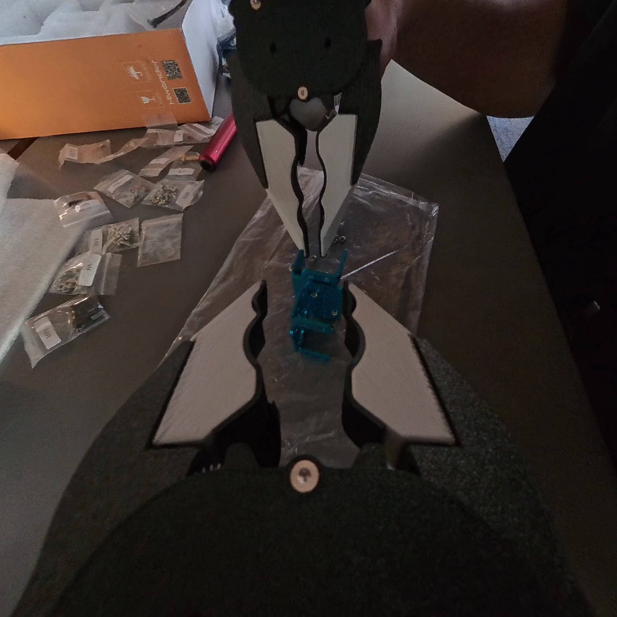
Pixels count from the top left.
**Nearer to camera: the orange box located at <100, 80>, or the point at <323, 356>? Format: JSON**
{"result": "point at <323, 356>"}

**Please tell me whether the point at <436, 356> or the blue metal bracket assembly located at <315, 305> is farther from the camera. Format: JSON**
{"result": "blue metal bracket assembly located at <315, 305>"}

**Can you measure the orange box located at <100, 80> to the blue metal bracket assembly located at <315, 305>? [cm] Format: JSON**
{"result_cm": 37.0}

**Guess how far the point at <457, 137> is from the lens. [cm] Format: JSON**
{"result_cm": 31.6}

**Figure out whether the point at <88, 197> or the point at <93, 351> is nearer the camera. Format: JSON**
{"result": "point at <93, 351>"}

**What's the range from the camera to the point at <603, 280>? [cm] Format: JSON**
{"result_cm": 16.5}

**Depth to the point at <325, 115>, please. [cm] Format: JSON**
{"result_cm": 18.1}

